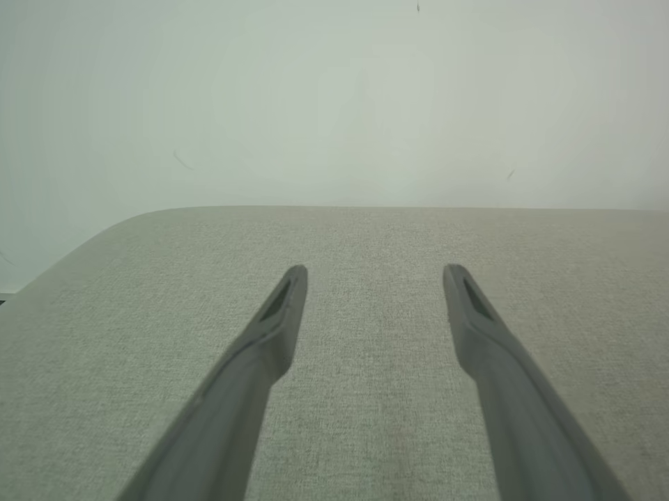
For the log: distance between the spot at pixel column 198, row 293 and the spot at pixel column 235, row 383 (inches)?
Close to 9.6 inches.

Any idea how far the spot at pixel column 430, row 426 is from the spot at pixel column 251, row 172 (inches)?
22.0 inches

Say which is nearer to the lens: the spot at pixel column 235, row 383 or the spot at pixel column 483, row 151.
That would be the spot at pixel column 235, row 383.

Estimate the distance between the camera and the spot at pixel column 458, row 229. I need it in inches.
Looks like 14.8 inches.

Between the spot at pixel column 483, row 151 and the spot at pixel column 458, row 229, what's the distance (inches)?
11.1 inches

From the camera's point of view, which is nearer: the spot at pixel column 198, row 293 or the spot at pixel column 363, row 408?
Looks like the spot at pixel column 363, row 408.

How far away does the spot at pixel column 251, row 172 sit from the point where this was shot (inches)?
That's 25.3 inches.

